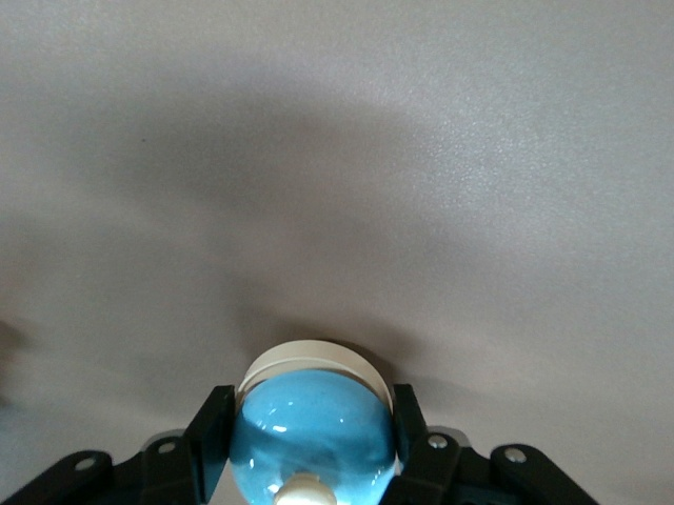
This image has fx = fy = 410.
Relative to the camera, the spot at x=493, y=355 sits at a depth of one hundred fifty-seven millimetres.
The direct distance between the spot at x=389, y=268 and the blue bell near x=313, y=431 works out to sixty-one millimetres.
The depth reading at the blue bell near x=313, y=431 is one hundred twenty-five millimetres.
